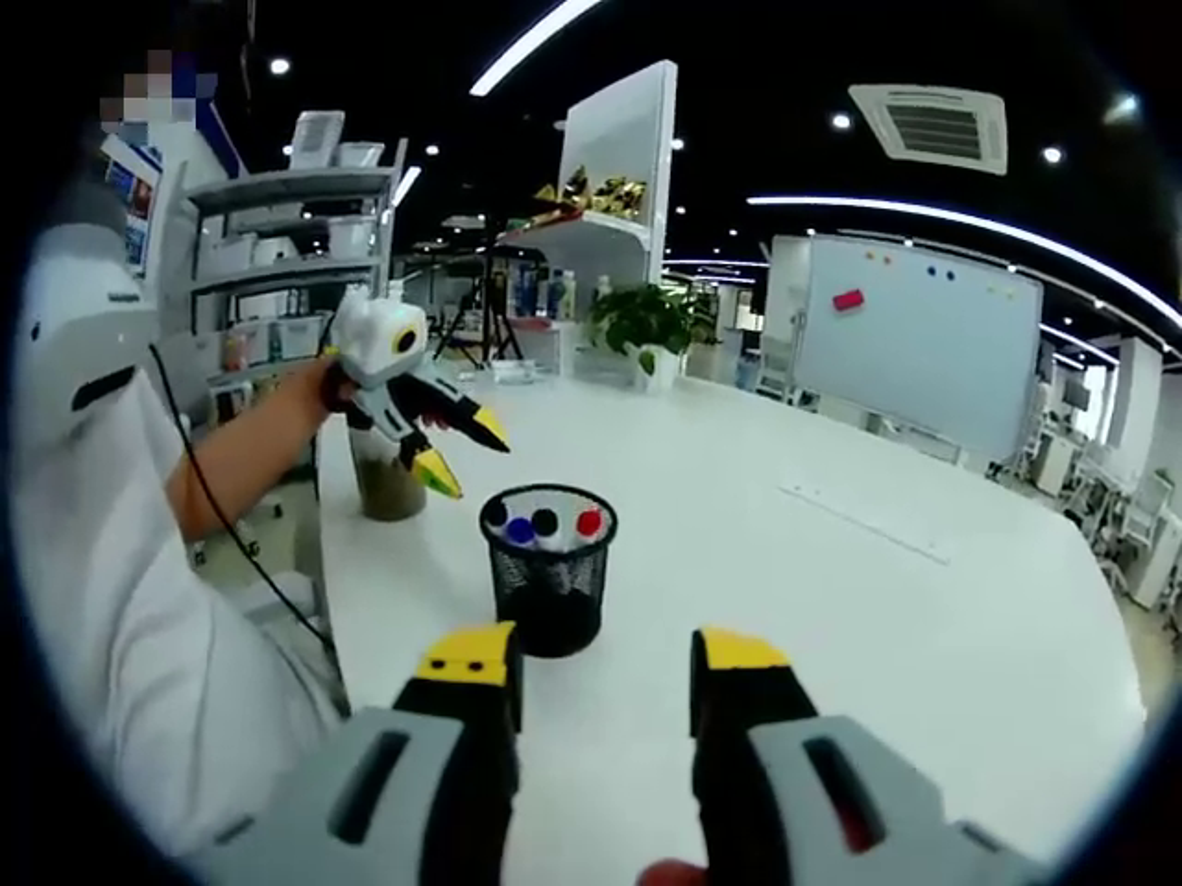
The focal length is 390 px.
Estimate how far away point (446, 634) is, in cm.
24.2
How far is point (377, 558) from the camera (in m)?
0.306
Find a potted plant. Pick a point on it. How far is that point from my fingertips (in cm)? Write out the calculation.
Where the fingertips would meet: pixel (641, 600), depth ≈ 12.8 cm
Potted plant: pixel (651, 323), depth ≈ 98.7 cm
Ahead = object depth − fingertip depth = 98.7 − 12.8 = 85.9 cm
Right of the fingertips ≈ 9.8 cm
Down from the fingertips ≈ -36.8 cm
Straight-line distance = √(ahead² + right² + down²) = √(85.9² + 9.8² + (-36.8)²) = 94.0 cm
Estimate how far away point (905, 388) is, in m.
0.998
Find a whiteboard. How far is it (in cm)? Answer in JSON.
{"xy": [937, 351], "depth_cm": 88.1}
